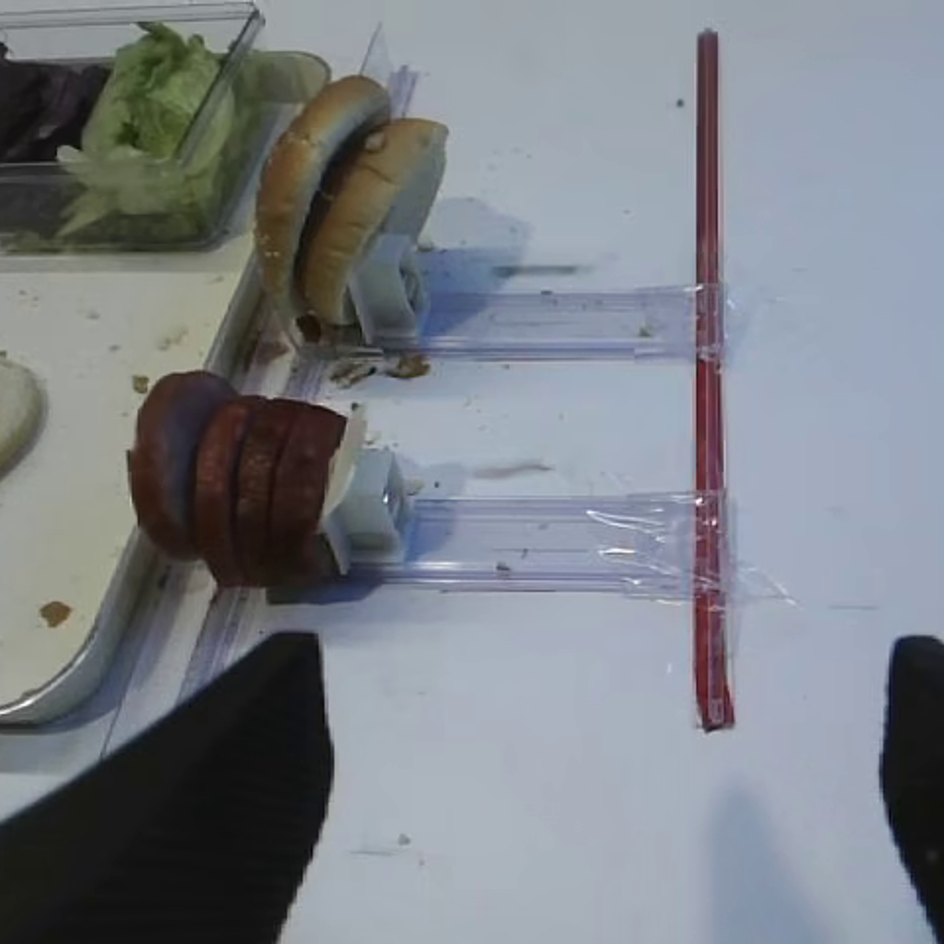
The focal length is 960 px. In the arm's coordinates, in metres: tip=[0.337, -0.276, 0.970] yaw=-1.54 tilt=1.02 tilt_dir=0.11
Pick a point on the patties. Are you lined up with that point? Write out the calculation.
Patties: at (231, 484)
Going straight down, the gripper lands at: (670, 939)
Error right in the picture ~ -0.117 m
Error up in the picture ~ 0.107 m
Picture right, in the arm's axes = (cos(yaw), sin(yaw)) = (cos(-1.54), sin(-1.54)) = (0.031, -1.000)
Picture up, in the arm's axes = (-sin(yaw), cos(yaw)) = (1.000, 0.031)
Move = error right * picture right + error up * picture up = -0.117 * (0.031, -1.000) + 0.107 * (1.000, 0.031) = (0.103, 0.120) m
New position = tip + move = (0.337, -0.276) + (0.103, 0.120) = (0.440, -0.156) m
Distance to move = sqrt(0.103**2 + 0.120**2) = 0.158 m
Lined up (within 0.02 m)? 0.158 >= 0.02, so no
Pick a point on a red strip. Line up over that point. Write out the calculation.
Red strip: at (708, 374)
Going straight down, the gripper lands at: (670, 939)
Error right in the picture ~ 0.021 m
Error up in the picture ~ 0.188 m
Picture right, in the arm's axes = (cos(yaw), sin(yaw)) = (cos(-1.54), sin(-1.54)) = (0.031, -1.000)
Picture up, in the arm's axes = (-sin(yaw), cos(yaw)) = (1.000, 0.031)
Move = error right * picture right + error up * picture up = 0.021 * (0.031, -1.000) + 0.188 * (1.000, 0.031) = (0.189, -0.015) m
New position = tip + move = (0.337, -0.276) + (0.189, -0.015) = (0.526, -0.291) m
Distance to move = sqrt(0.189**2 + (-0.015)**2) = 0.190 m
Lined up already (within 0.02 m)? 0.190 >= 0.02, so no
